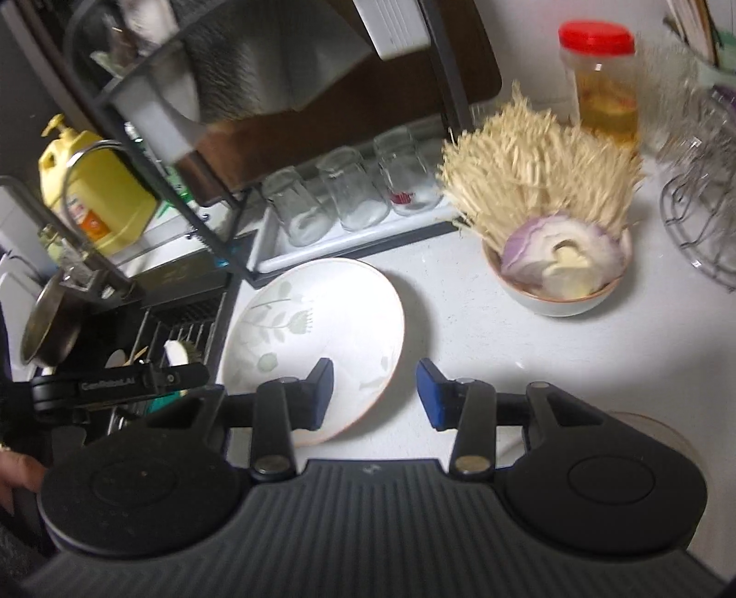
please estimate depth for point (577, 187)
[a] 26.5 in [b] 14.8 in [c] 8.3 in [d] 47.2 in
[c]
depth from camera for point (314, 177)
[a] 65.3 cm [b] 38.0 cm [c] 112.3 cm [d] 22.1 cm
[b]
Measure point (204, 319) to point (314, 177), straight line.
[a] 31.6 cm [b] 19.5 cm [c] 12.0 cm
[a]
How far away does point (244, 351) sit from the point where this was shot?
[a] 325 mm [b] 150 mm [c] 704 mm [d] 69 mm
[a]
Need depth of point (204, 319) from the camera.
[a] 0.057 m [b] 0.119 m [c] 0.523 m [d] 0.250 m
[c]
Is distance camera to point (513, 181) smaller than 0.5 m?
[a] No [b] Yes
[b]
